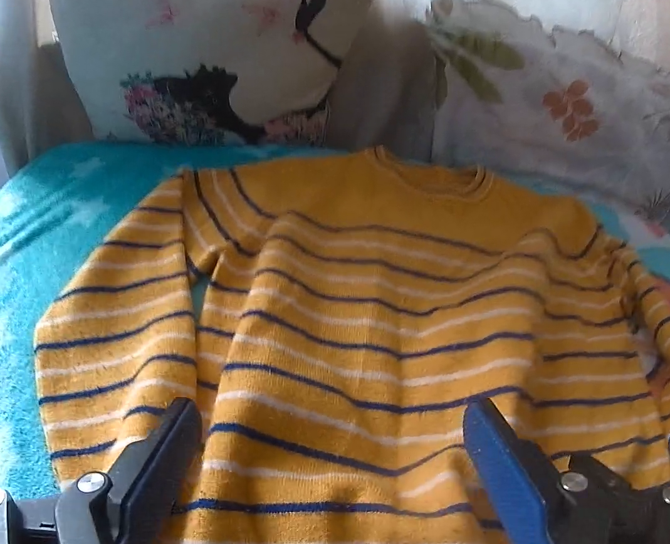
Question: Can you tell how far point (333, 9) is from the camera? Report lengths in centimetres. Leave out the unit.
Answer: 30.6

Question: How far would I have to move to get from point (356, 443) to point (552, 193) in a straight line? Report lengths in centimetres. Leave out the unit.
Answer: 42.0

Question: how far away is point (356, 443) from the camera in this shot
Report lengths in centimetres. Leave out the unit.
Answer: 19.9

Question: Could you estimate how far point (552, 193) is from the camera? Report lengths in centimetres. Leave out the unit.
Answer: 44.5

Question: Compute the depth of point (368, 258) in camera coordinates. Report lengths in centimetres. Leave out the unit.
Answer: 31.3

